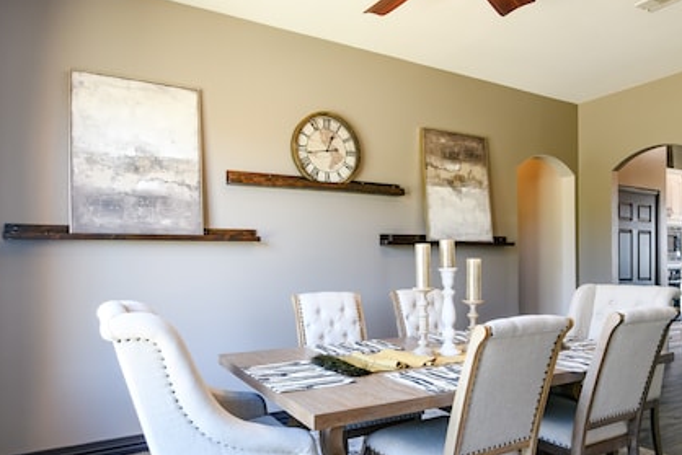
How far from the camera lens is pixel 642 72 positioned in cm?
441

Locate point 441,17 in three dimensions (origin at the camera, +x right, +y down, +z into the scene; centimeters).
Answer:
(68, -141, 340)

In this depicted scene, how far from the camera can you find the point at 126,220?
295 centimetres

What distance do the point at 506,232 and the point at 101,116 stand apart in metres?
3.45

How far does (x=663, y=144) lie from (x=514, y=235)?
1549 millimetres

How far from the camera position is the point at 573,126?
520cm

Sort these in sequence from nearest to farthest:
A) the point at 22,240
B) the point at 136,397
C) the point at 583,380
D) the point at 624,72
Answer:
the point at 136,397, the point at 583,380, the point at 22,240, the point at 624,72

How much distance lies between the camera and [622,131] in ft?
15.8

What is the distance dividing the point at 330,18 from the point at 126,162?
5.42 feet

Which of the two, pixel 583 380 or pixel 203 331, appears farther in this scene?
pixel 203 331

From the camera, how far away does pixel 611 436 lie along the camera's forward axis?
2001mm

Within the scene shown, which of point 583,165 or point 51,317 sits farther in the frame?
point 583,165

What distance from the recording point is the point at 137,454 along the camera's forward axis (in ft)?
9.40

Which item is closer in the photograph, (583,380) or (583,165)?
(583,380)

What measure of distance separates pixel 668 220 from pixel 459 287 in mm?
3993

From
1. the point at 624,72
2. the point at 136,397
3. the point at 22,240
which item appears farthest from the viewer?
the point at 624,72

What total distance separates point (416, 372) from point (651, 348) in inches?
39.0

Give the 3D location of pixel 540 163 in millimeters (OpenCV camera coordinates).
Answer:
(2334, -726, 5747)

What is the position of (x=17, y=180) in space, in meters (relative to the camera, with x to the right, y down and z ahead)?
(-1.77, -0.25, 2.74)

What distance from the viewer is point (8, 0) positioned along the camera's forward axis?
2.80 meters

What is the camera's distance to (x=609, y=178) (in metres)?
4.92

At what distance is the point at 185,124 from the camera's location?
3178 millimetres

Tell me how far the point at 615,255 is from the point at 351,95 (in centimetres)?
323
